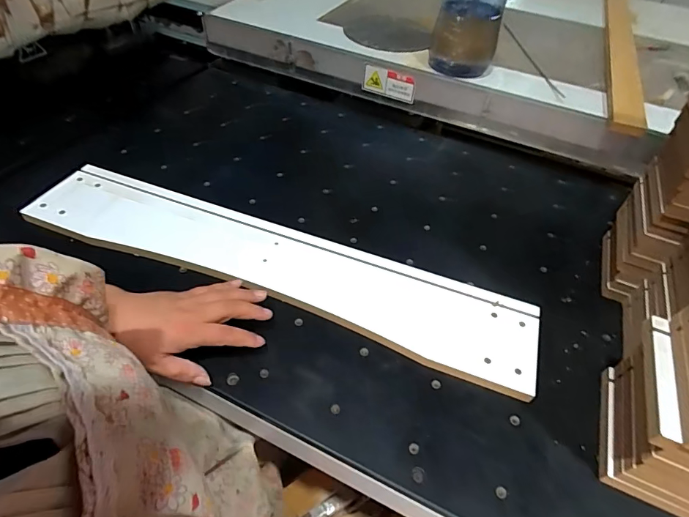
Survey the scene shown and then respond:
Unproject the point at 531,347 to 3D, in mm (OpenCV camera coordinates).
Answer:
(208, 98, 455)

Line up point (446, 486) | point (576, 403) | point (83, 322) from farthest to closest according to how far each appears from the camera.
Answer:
point (576, 403), point (446, 486), point (83, 322)

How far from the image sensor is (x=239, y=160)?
67.8 centimetres

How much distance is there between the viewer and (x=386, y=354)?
1.480 ft

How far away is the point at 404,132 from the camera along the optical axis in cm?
78.3

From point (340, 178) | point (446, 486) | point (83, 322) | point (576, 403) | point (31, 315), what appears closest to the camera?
point (31, 315)

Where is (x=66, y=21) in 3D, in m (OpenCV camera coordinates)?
(-0.410, -0.349, 0.605)

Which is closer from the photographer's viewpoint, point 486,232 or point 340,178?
point 486,232

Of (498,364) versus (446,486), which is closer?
(446,486)

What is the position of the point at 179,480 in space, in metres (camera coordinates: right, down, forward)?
(-0.097, 0.131, 0.242)

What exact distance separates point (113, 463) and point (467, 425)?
31.5 centimetres

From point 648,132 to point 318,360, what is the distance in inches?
22.35

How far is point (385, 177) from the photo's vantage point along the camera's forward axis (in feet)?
2.205

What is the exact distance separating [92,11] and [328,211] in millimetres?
477

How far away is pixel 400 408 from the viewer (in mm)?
414

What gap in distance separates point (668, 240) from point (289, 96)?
2.290ft

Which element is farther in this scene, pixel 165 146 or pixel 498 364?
pixel 165 146

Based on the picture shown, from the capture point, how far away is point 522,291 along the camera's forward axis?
1.696 ft

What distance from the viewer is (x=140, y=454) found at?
228 mm

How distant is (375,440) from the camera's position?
0.393 m

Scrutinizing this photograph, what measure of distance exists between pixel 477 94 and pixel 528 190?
0.613 ft

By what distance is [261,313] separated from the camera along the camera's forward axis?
0.447 meters

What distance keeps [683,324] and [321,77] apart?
703 mm
